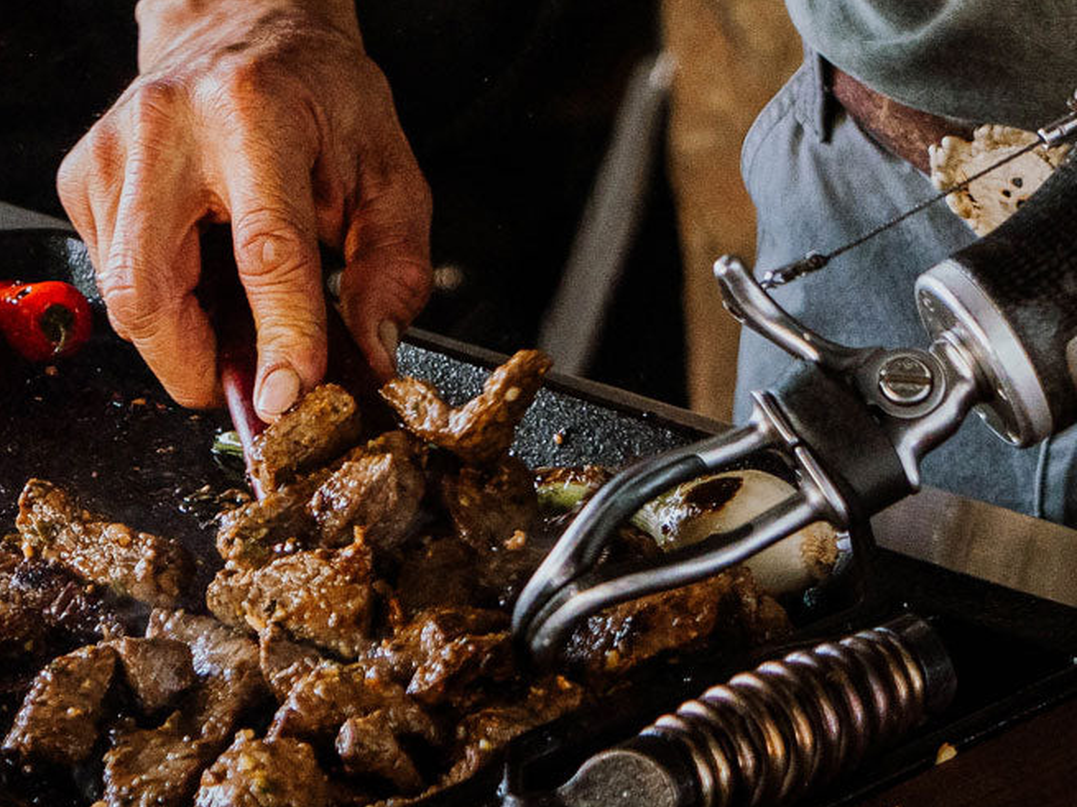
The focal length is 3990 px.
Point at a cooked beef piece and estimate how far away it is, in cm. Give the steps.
Location: (673, 625)
Edge pixels: (564, 653), (778, 602)
Size in the image = √((778 − 564)² + (653 − 602)²) = 220 px
Physical size ≈ 5.9 cm
Depth = focal length × physical size ÷ size in the image = 3990 × 5.9 ÷ 220 = 107.0 cm
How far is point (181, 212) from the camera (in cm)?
122.1
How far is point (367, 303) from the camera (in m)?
1.22
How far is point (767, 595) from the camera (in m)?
1.10
